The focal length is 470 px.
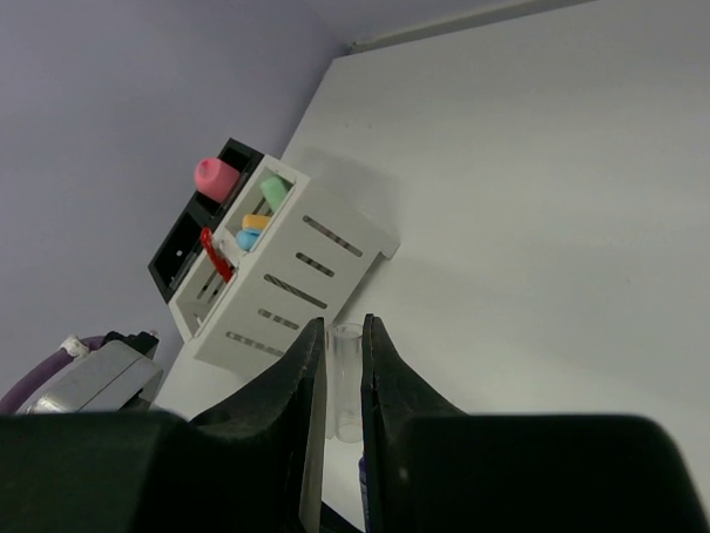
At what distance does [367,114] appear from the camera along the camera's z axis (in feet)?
2.07

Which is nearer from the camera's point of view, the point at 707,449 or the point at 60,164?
the point at 707,449

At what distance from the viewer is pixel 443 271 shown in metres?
0.42

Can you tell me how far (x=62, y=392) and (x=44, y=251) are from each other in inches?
20.87

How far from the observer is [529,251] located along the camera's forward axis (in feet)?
1.22

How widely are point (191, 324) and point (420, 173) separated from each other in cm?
28.2

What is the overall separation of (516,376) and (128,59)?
604 millimetres

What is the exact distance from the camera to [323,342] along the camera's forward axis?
124 mm

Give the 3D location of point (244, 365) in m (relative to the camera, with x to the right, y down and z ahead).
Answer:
(-0.103, 0.092, 0.433)

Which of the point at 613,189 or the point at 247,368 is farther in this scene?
the point at 247,368

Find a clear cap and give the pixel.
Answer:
[347,383]

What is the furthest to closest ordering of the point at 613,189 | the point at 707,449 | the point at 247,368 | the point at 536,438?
the point at 247,368 > the point at 613,189 > the point at 707,449 > the point at 536,438

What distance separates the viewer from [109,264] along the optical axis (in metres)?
0.64

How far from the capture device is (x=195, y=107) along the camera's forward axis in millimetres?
668

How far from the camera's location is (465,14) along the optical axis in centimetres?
60.9

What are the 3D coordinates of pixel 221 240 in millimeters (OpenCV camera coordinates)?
(-129, -26, 452)

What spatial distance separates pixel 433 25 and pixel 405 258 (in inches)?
15.14

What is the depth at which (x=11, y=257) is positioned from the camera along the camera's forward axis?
0.57 m
